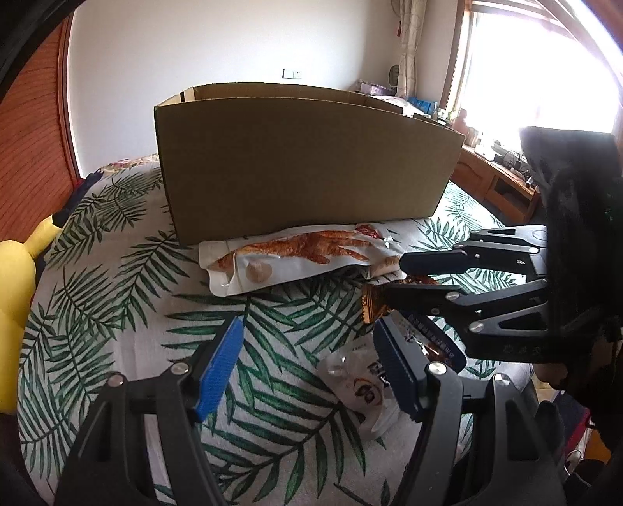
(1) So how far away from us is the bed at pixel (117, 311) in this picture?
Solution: 133 millimeters
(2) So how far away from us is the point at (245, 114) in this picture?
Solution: 132 millimeters
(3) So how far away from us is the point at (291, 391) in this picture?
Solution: 121 millimeters
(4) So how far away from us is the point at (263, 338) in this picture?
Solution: 144 millimeters
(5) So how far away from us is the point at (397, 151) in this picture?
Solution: 195 millimeters
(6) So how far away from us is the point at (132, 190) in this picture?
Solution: 255 millimeters
